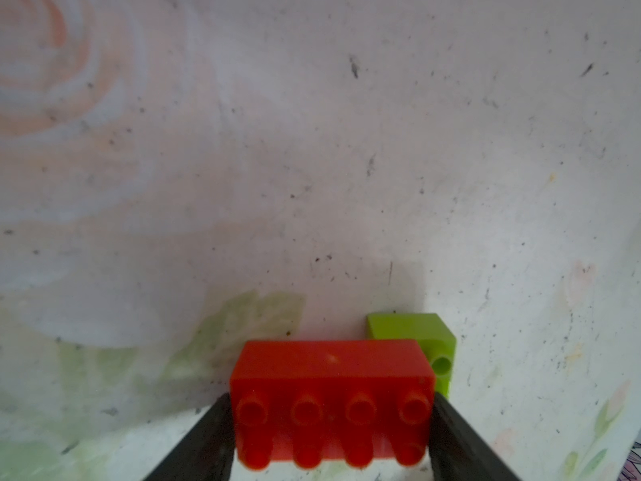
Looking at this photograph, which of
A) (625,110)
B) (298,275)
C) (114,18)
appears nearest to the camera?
(114,18)

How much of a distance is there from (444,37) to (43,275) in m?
0.149

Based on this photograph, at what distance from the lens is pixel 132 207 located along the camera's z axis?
0.080 m

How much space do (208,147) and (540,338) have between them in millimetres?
224

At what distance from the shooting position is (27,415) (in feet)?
0.265

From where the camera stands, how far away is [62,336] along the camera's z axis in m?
0.080

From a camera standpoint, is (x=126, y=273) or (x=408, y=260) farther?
(x=408, y=260)

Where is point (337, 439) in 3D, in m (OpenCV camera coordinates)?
(0.006, 0.059, 0.083)

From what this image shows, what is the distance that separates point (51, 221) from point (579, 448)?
1.394 feet

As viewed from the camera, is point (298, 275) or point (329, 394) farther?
point (298, 275)

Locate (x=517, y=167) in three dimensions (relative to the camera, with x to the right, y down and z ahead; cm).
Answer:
(9.9, -3.4, 13.3)

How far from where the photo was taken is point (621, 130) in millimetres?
158

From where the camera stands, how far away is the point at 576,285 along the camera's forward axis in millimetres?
179

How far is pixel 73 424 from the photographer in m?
0.086

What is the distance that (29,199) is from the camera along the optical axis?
0.235 feet

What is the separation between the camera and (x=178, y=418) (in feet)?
0.319

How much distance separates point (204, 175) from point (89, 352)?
0.199ft
